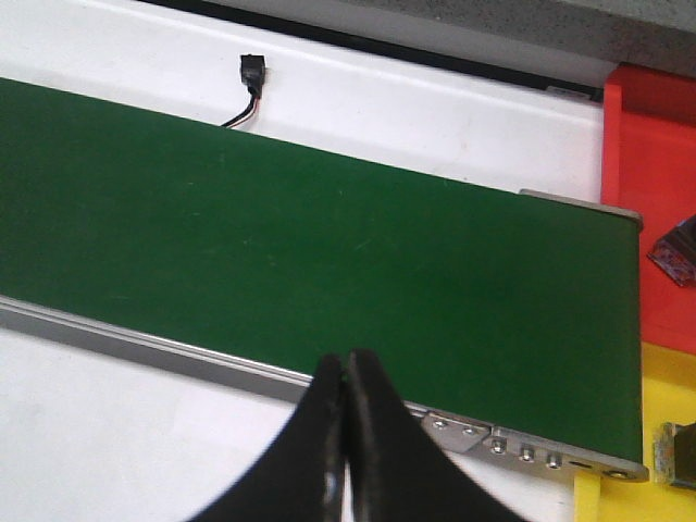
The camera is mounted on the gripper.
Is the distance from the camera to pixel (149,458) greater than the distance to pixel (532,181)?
No
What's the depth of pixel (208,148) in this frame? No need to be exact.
Approximately 35 cm.
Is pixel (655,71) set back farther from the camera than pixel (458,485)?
Yes
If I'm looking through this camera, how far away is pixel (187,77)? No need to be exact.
The depth is 47 cm.
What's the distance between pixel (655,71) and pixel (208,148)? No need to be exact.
Roughly 36 cm in a straight line.
